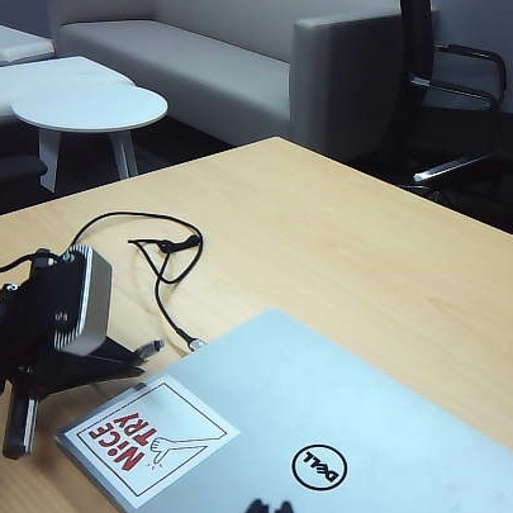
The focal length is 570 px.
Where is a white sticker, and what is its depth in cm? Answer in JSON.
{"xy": [158, 431], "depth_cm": 43.2}
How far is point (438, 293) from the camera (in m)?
0.656
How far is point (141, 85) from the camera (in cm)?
265.4
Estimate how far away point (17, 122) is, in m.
2.078
